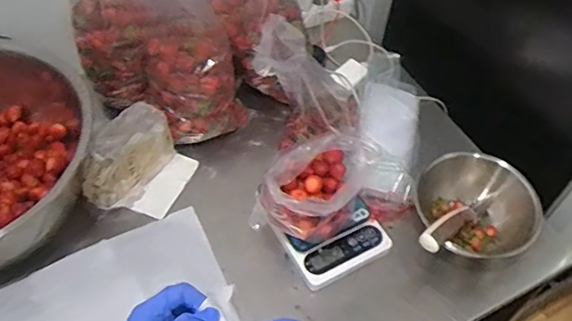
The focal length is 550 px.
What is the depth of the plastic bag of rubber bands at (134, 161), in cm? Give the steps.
Edges: (164, 113), (85, 196)
Physical size ≈ 16.3 cm
Apparent size = √((164 − 85)² + (196 − 113)²) = 115 px
Distance from the camera = focal length × physical size ÷ apparent size = 550 × 16.3 ÷ 115 = 78.0 cm
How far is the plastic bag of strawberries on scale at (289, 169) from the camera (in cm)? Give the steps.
Edges: (318, 137), (317, 242)
Physical size ≈ 13.8 cm
Apparent size = √((318 − 317)² + (242 − 137)²) = 105 px
Distance from the camera = focal length × physical size ÷ apparent size = 550 × 13.8 ÷ 105 = 72.3 cm
